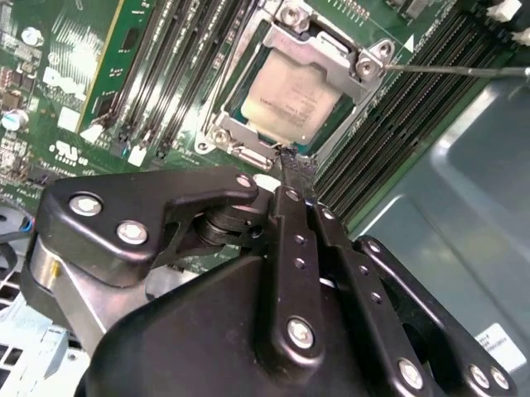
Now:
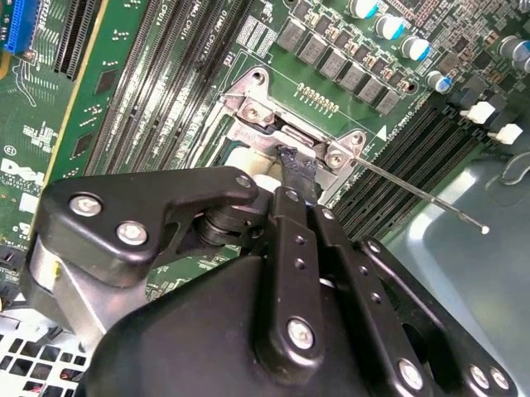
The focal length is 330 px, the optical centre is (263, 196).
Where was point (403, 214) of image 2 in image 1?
[428, 132]
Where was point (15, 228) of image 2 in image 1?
[51, 148]
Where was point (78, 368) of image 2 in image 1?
hidden
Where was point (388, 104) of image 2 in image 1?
[418, 7]
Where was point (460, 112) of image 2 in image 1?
[488, 10]
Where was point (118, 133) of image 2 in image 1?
[159, 41]
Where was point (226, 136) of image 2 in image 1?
[262, 43]
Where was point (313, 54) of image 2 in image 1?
out of view
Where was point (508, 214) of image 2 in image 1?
out of view
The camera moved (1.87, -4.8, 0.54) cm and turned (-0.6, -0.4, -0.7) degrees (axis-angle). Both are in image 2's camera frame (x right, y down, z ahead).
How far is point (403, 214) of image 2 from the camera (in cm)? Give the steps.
Match in image 1: (428, 132)
Lens distortion: small
Without the rotation = (428, 132) rotated by (0.6, 0.4, 0.7) degrees = (432, 130)
Shift in y = 130 - 214 = -84 px
Pixels from centre = 130 - 196 = -66 px
Depth = (focal length × move down - pixels from centre × move ahead) / shift = (330 × (-4.8) - (-66) × 0.54) / (-84) = (-1584 - (-35.64)) / (-84) = -1548.36 / (-84) = 18.4 cm
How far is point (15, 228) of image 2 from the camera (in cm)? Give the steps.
Match in image 1: (51, 148)
Lens distortion: small
Without the rotation = (51, 148) rotated by (0.6, 0.4, 0.7) degrees = (55, 142)
Shift in y = 142 - 228 = -86 px
Pixels from centre = 142 - 196 = -54 px
Depth = (focal length × move down - pixels from centre × move ahead) / shift = (330 × (-4.8) - (-54) × 0.54) / (-86) = (-1584 - (-29.16)) / (-86) = -1554.84 / (-86) = 18.1 cm
